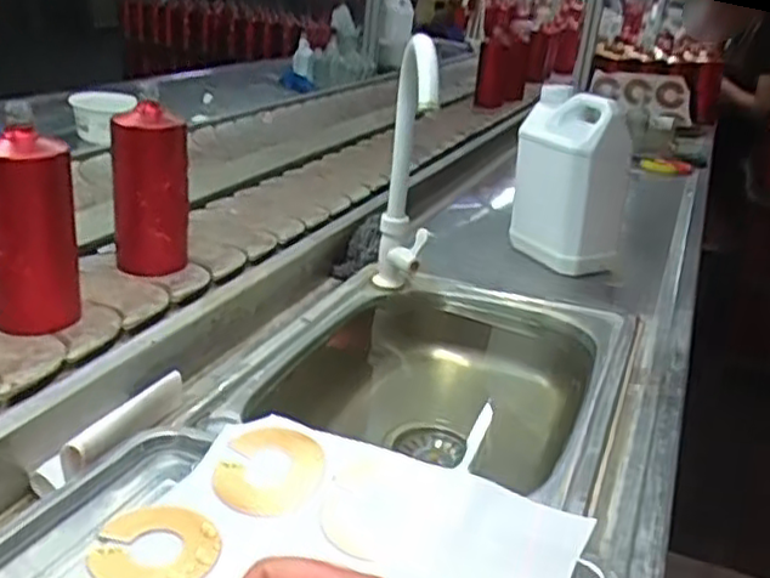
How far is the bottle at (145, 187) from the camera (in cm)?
91.1
